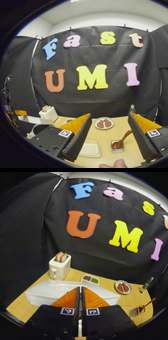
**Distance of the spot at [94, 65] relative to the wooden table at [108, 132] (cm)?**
Somewhere around 80.1 cm.

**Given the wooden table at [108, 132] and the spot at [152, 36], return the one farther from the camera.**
The spot at [152, 36] is the farther one.

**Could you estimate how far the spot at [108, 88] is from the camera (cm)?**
Approximately 79.9 cm.

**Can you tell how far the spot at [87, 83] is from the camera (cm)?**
86.2 cm from the camera.

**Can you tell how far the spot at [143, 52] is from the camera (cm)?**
The camera is 65.7 cm from the spot at [143, 52].

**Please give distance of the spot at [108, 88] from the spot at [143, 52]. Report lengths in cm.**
My estimate is 72.9 cm.

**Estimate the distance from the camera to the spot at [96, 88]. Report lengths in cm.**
Maybe 83.6 cm.

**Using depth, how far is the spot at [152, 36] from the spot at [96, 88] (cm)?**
Roughly 132.4 cm.

